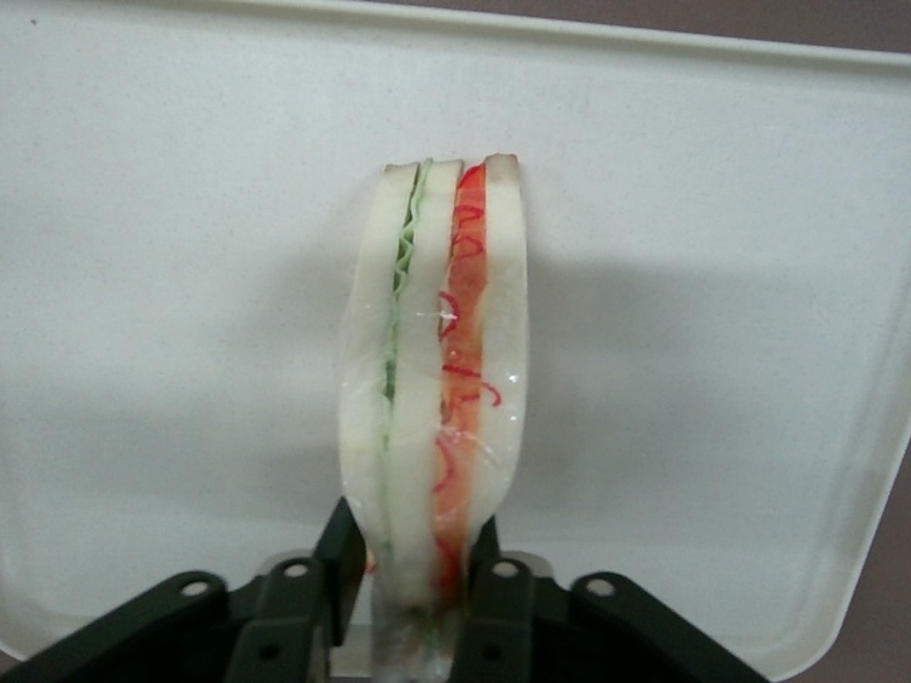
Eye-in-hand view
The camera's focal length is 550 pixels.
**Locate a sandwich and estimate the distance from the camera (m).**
(434, 384), 0.122 m

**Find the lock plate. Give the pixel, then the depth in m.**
This photo doesn't show any lock plate.

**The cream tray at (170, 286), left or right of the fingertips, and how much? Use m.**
Left: 0.092 m

